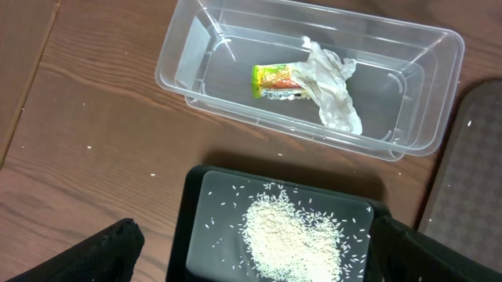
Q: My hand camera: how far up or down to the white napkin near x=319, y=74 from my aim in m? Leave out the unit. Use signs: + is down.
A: -0.007
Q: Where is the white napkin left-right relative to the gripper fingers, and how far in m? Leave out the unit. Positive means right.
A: +0.084
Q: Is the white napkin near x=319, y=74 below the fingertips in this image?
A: no
